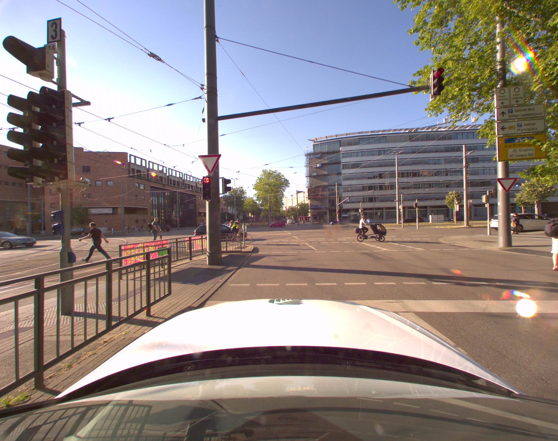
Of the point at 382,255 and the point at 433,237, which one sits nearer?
the point at 382,255

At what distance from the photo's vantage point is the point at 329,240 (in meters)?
15.3

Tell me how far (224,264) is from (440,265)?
719cm

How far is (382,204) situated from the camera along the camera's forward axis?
58213 millimetres

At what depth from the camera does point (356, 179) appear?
5939 cm

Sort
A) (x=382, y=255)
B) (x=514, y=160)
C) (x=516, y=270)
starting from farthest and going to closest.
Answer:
(x=514, y=160), (x=382, y=255), (x=516, y=270)

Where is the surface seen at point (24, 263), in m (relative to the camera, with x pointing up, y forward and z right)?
(-2.01, 9.68, -12.00)

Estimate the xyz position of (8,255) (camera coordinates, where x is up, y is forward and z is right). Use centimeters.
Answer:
(-219, 1268, -1664)

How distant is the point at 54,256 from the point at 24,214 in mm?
54721

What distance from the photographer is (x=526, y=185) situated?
87.6ft

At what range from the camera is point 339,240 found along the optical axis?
50.0 feet

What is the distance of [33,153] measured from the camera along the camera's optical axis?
323 cm

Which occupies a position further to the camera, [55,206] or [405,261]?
[55,206]

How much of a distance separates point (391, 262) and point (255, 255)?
5478mm

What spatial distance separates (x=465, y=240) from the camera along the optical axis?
13.6 meters

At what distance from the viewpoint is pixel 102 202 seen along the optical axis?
52.3 metres

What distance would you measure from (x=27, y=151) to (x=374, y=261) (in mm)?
8826

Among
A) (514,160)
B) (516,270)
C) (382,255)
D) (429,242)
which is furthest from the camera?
(429,242)

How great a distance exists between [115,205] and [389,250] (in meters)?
64.1

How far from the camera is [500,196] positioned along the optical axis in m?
56.9

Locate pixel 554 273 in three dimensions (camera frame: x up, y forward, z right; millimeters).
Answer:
(-1457, 5660, 7348)

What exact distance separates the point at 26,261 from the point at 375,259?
1636 cm

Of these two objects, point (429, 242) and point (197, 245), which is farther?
point (429, 242)
